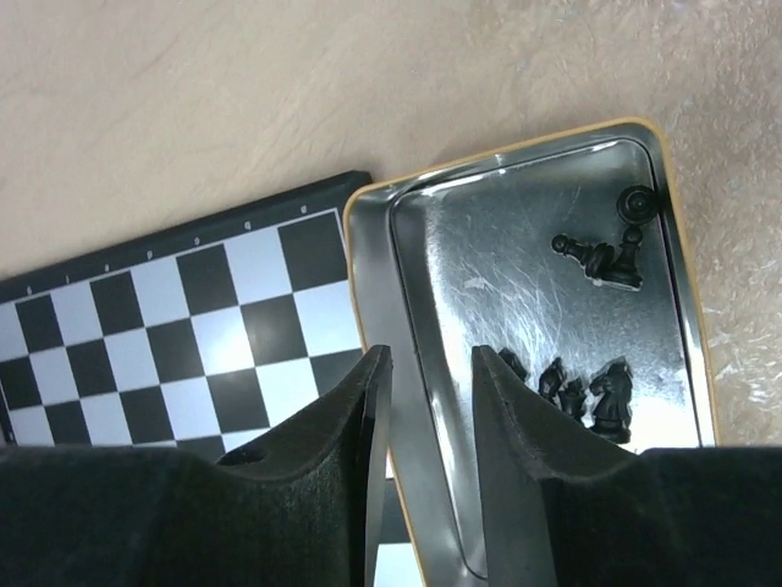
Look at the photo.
Query: Does the metal tin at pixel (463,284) appear on the left or right relative to the tool tip?
Result: right
Query: tool tip to the glossy black pawn at pixel (593,256), distance please
Report lengths in millimetres. Leave out the unit.
Result: 97
Query: How far is the metal tin beyond where the jaws currently end, along the gripper axis? Report lengths in millimetres. Leave out the unit.
Result: 73
